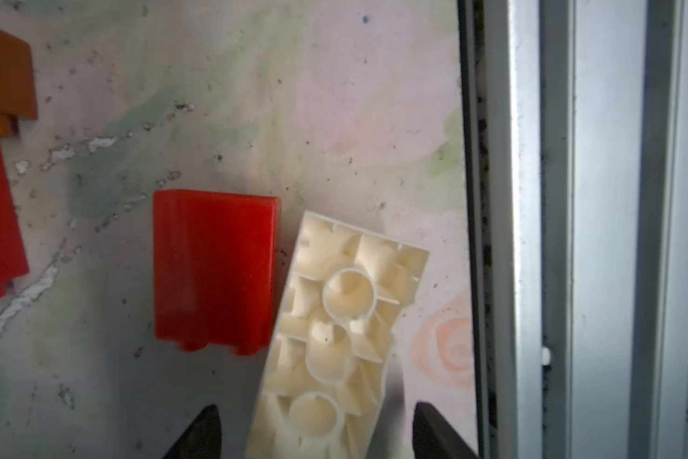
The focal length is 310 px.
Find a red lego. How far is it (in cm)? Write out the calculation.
Location: (214, 230)
Edges: (154, 269), (272, 276)
Size in the image = sqrt((272 - 154)**2 + (276 - 269)**2) = 118 px
Actual size ~ 3.0 cm
Depth = focal length * actual size / size in the image = 310 * 3.0 / 118 = 7.9 cm
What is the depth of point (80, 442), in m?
0.106
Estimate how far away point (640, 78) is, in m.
0.090
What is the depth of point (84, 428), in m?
0.105
